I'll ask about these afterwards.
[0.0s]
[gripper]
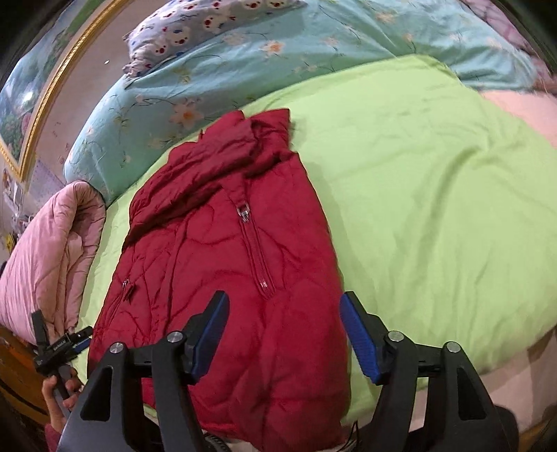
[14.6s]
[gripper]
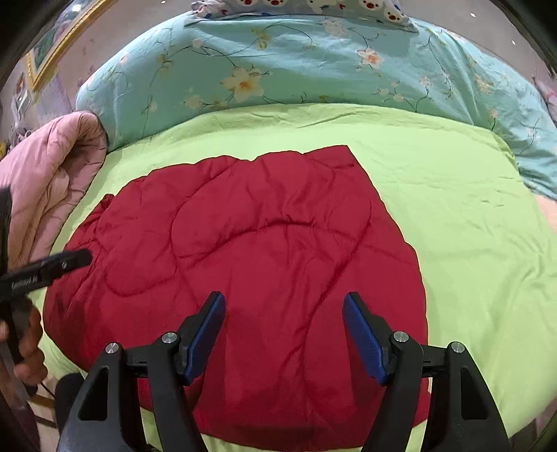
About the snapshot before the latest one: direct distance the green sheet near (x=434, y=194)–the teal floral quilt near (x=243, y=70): 570mm
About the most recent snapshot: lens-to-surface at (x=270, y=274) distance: 145mm
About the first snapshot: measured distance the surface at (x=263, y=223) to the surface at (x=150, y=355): 186mm
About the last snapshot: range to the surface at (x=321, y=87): 420mm
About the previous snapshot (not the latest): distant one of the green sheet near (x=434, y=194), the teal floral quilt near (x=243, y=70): the teal floral quilt
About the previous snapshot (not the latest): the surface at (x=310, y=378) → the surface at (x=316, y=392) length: 10mm
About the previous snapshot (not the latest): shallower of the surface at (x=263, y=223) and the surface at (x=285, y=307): the surface at (x=285, y=307)
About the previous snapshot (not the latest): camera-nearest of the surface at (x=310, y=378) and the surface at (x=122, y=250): the surface at (x=310, y=378)
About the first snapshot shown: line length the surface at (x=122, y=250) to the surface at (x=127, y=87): 506mm
